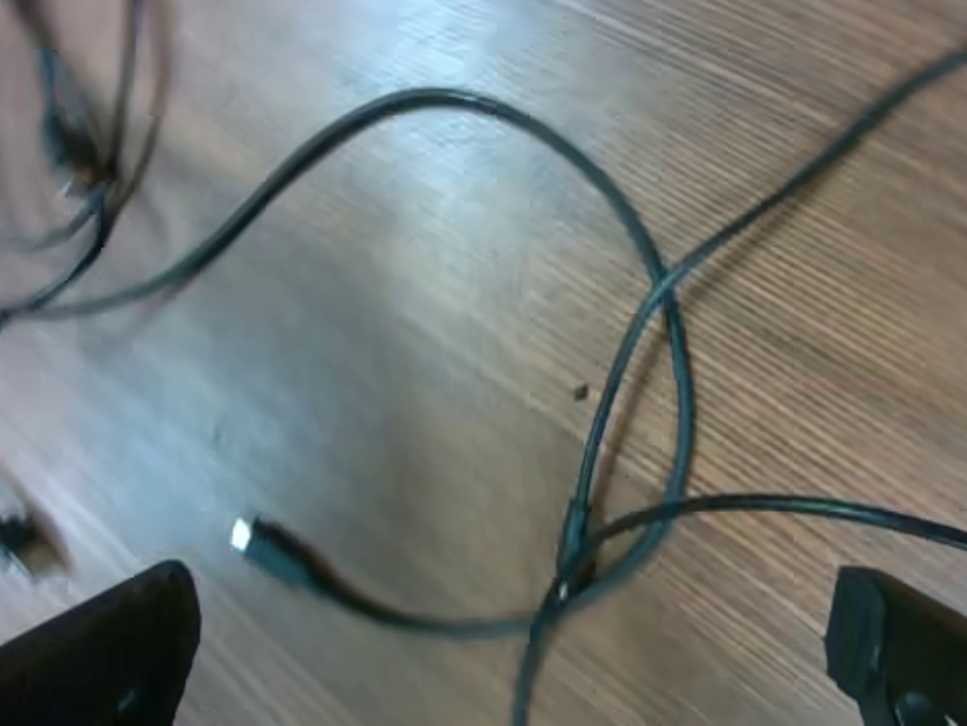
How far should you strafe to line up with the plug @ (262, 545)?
To line the gripper up with the plug @ (262, 545), it needs to move 8.8 cm to the left.
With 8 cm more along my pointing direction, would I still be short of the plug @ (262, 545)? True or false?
True
